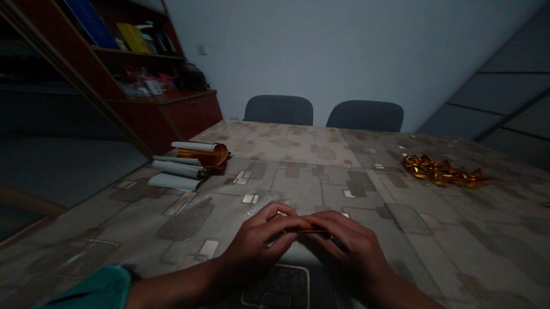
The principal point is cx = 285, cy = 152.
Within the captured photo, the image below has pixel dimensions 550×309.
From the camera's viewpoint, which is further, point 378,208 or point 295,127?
point 295,127

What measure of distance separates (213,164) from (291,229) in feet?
1.032

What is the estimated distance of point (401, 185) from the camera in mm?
376

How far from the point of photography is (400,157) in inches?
19.67

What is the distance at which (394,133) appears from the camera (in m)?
0.713

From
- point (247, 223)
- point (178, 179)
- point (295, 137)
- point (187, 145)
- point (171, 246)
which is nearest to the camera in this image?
point (247, 223)

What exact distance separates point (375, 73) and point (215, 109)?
1.602 meters

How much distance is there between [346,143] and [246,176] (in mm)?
444

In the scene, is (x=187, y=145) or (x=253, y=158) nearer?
(x=187, y=145)

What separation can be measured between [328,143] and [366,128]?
319 mm

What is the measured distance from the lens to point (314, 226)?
0.189 metres

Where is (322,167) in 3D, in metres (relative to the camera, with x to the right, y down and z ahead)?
(0.116, 0.061, 0.428)

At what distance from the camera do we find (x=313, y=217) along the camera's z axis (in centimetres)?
19.1

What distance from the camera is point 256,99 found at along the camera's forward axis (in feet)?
2.426

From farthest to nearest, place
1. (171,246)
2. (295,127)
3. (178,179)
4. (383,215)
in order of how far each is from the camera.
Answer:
1. (295,127)
2. (178,179)
3. (383,215)
4. (171,246)

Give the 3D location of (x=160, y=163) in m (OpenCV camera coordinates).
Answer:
(-0.306, 0.034, 0.331)

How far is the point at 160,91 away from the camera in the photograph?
1.167m

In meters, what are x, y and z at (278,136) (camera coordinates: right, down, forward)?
(-0.032, -0.093, 0.601)

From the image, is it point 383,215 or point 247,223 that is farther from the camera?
point 383,215

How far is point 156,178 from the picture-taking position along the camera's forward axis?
0.334m

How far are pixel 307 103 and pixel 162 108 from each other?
1115 mm

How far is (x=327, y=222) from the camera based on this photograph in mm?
178

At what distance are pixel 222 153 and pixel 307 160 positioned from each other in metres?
0.271
